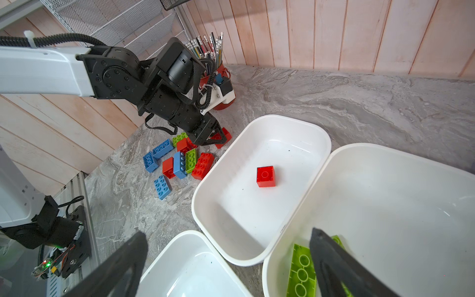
> Test item: indicate whether the lime green brick at (190, 156) is located left or right of the gripper. Reply in plain English.
It's left for the lime green brick at (190, 156).
> How much approach distance remains between the fingertips and the lime green brick at (190, 156)? Reply in plain English.
333 millimetres or so.
